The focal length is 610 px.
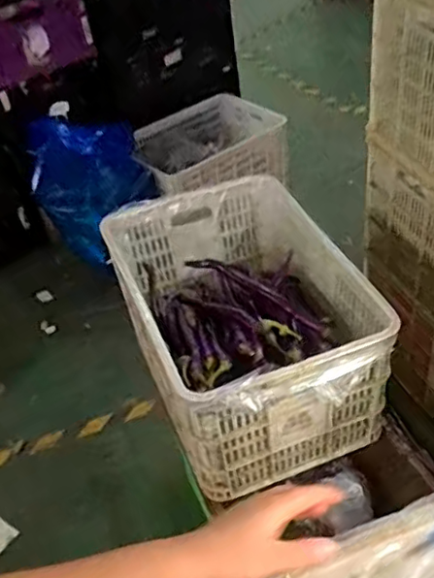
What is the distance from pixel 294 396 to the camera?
1.064m

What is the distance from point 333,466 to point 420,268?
51.0 cm

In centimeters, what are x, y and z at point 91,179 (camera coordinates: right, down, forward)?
(-43.3, -37.2, 230.8)

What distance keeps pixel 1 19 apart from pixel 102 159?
1.718ft

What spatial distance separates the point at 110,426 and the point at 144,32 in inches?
50.17

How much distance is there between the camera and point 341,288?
1248mm

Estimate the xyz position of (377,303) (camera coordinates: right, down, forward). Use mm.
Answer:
(313, 29, 1174)

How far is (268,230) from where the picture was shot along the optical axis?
155.9 centimetres

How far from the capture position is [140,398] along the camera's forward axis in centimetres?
192.8

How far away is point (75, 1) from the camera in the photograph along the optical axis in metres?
1.906

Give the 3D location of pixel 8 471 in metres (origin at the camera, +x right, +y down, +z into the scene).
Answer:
(-0.617, 0.549, 1.832)

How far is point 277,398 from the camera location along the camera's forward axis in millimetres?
1051

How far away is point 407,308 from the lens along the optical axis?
1464 millimetres

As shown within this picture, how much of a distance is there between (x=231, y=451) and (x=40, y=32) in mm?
1370

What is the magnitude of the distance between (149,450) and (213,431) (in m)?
0.825

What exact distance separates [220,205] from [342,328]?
0.440m

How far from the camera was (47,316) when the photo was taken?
7.323ft

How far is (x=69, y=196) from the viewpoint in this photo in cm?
240.4
